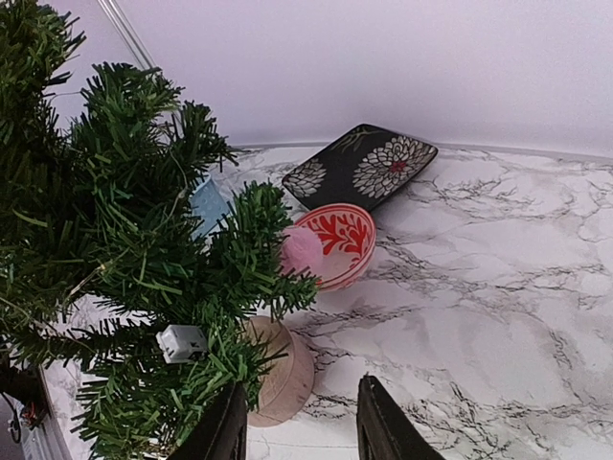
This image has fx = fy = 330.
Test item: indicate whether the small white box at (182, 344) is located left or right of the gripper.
Left.
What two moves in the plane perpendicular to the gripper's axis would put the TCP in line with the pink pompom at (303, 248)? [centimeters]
Right 0.4 centimeters, down 5.4 centimeters.
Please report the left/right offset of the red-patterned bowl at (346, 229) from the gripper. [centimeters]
Right 5.8 centimeters.
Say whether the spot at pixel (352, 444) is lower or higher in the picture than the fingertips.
Lower.
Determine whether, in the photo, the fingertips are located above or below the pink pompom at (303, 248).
Below.
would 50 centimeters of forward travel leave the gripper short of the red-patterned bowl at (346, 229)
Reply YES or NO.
NO.
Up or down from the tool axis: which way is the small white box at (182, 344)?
Down.
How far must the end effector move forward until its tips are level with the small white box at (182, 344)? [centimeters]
Approx. 5.8 centimeters.
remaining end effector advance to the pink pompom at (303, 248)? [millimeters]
Approx. 188 millimeters.
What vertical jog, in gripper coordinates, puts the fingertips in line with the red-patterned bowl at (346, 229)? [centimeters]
Down 8.6 centimeters.
